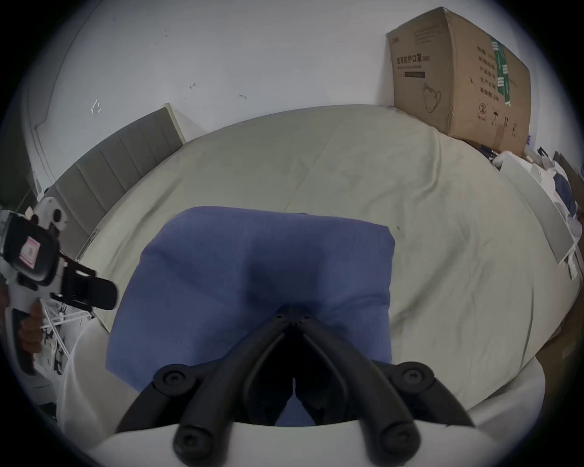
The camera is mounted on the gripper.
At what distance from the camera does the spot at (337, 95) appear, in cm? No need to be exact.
Looks like 79 centimeters.
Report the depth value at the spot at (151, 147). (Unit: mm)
The depth is 784 millimeters.
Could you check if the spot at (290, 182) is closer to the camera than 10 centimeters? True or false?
False.
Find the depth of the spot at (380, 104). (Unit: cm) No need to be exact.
77 centimeters from the camera.
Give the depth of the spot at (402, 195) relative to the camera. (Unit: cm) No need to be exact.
Somewhere near 19 centimeters.
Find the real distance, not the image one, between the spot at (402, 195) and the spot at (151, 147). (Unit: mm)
My estimate is 1315 millimeters.
